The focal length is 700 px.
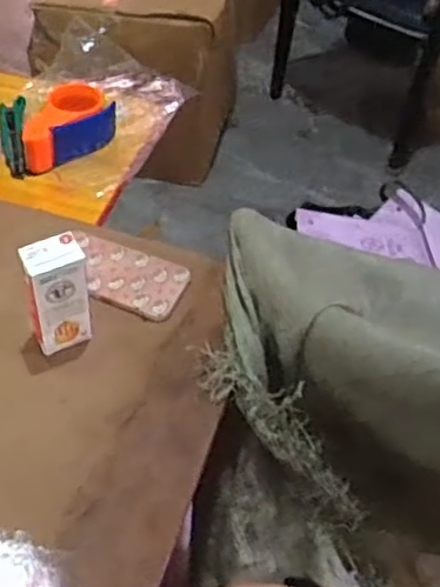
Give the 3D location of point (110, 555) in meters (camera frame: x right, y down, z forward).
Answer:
(-0.094, 0.222, 0.590)

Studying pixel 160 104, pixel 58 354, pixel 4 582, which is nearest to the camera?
pixel 4 582

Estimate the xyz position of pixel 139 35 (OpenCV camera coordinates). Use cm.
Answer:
(-18.1, -57.5, 153.4)

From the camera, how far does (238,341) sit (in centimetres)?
72.5

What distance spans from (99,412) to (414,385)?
0.299 meters

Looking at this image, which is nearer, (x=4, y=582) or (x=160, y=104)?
(x=4, y=582)

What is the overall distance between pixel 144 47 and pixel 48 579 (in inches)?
50.20

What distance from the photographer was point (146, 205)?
1708 millimetres

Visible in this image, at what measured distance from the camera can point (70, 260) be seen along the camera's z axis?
25.02 inches

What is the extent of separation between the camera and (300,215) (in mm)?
981

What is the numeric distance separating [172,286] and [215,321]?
6.7 centimetres

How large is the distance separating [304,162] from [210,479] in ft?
4.119

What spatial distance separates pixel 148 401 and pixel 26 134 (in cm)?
40.2

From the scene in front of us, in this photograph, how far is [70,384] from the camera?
701mm

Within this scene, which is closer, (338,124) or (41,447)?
(41,447)

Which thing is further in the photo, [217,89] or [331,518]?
[217,89]

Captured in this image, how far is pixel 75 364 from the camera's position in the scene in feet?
2.341

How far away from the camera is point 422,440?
75.6 centimetres

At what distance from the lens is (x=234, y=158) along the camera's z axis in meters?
1.982

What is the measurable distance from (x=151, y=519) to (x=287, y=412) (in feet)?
0.612

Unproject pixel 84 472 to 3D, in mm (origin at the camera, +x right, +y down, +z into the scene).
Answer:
(-127, 166, 642)

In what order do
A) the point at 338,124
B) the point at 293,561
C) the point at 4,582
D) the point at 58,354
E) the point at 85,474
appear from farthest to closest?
1. the point at 338,124
2. the point at 293,561
3. the point at 58,354
4. the point at 85,474
5. the point at 4,582

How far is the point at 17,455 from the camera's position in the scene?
64.1 centimetres
